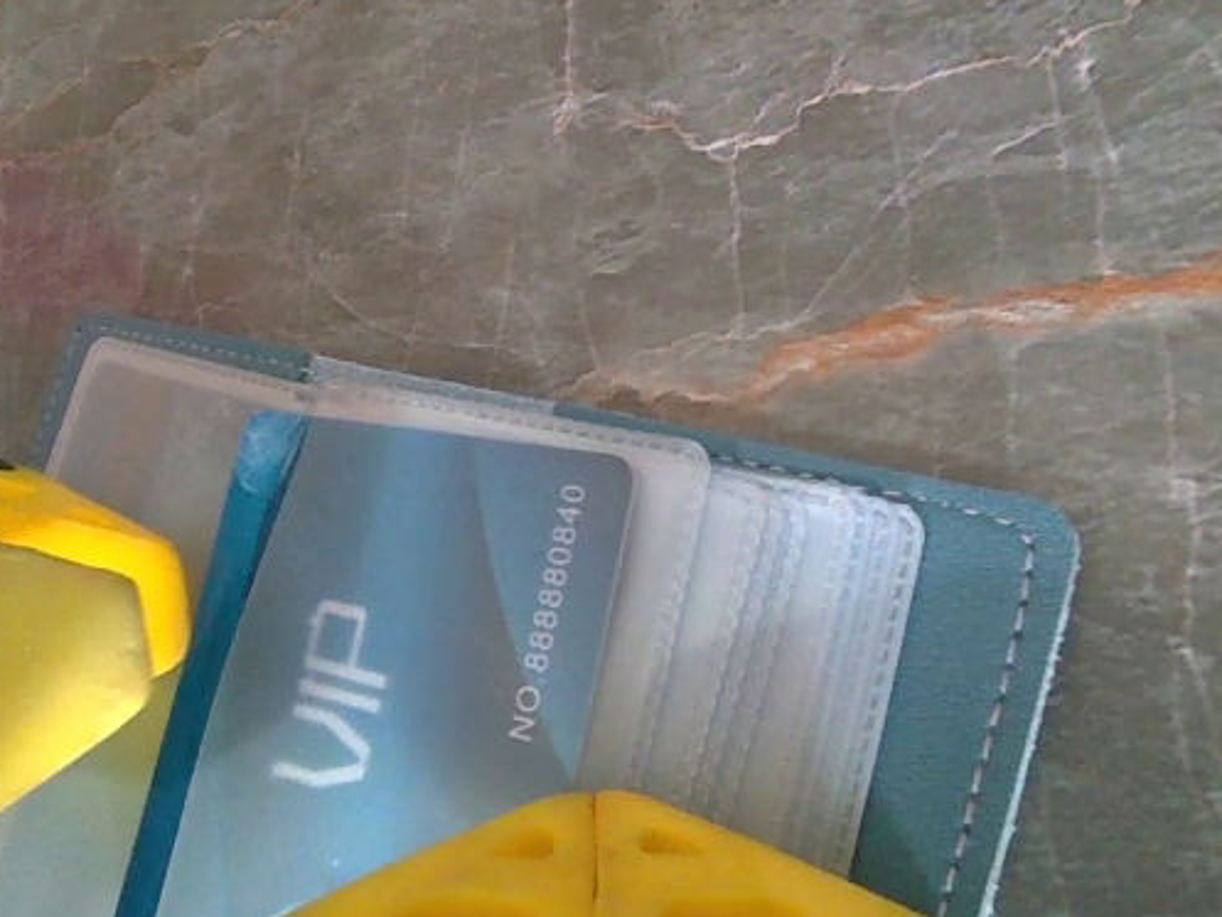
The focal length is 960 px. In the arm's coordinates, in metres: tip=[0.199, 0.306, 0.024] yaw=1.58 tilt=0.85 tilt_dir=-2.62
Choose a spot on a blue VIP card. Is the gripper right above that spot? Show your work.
Blue VIP card: pixel (397, 665)
Where the gripper would land: (656, 833)
Gap right in the picture ≈ -0.024 m
Gap up in the picture ≈ 0.017 m
Picture right, in the arm's axes = (cos(yaw), sin(yaw)) = (cos(1.58), sin(1.58)) = (-0.009, 1.000)
Picture up, in the arm's axes = (-sin(yaw), cos(yaw)) = (-1.000, -0.009)
Move = gap right * picture right + gap up * picture up = -0.024 * (-0.009, 1.000) + 0.017 * (-1.000, -0.009) = (-0.017, -0.024) m
Goal = tip + move = (0.199, 0.306) + (-0.017, -0.024) = (0.182, 0.282) m
Length of the move = sqrt((-0.017)^2 + (-0.024)^2) = 0.029 m
Lined up (within 0.02 m)? 0.029 >= 0.02, so no
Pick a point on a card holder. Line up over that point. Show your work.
Card holder: pixel (984, 637)
Where the gripper would land: (656, 833)
Gap right in the picture ≈ 0.035 m
Gap up in the picture ≈ 0.019 m
Picture right, in the arm's axes = (cos(yaw), sin(yaw)) = (cos(1.58), sin(1.58)) = (-0.009, 1.000)
Picture up, in the arm's axes = (-sin(yaw), cos(yaw)) = (-1.000, -0.009)
Move = gap right * picture right + gap up * picture up = 0.035 * (-0.009, 1.000) + 0.019 * (-1.000, -0.009) = (-0.019, 0.035) m
Goal = tip + move = (0.199, 0.306) + (-0.019, 0.035) = (0.180, 0.341) m
Length of the move = sqrt((-0.019)^2 + 0.035^2) = 0.040 m
Already lined up (within 0.02 m)? 0.040 >= 0.02, so no
